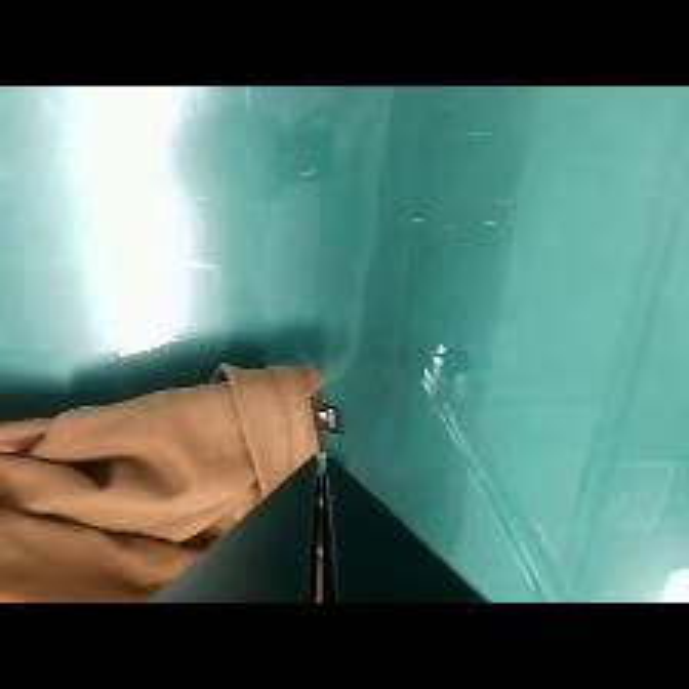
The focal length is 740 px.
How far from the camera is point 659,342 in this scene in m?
0.35

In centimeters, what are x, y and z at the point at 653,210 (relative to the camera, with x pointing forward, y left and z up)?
(32.6, -14.7, 6.4)

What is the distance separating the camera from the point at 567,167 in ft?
1.03

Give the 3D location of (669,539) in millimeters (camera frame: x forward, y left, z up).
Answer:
(407, -191, -101)

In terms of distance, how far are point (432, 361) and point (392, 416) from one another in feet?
0.11

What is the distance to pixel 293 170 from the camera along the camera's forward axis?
30.4cm

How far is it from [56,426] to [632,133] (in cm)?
27.2

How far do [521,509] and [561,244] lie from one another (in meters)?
0.14

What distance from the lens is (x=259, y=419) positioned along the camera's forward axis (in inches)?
12.14

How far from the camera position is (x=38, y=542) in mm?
303

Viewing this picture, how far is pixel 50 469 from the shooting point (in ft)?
1.00

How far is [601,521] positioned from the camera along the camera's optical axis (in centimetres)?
39.7

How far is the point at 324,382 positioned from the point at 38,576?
0.484 ft

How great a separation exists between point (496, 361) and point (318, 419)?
92mm

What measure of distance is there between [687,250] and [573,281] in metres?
0.05

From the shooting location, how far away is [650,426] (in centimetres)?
37.4

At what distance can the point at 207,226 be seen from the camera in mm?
310

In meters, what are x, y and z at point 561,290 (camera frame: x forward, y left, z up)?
(0.338, -0.110, 0.030)
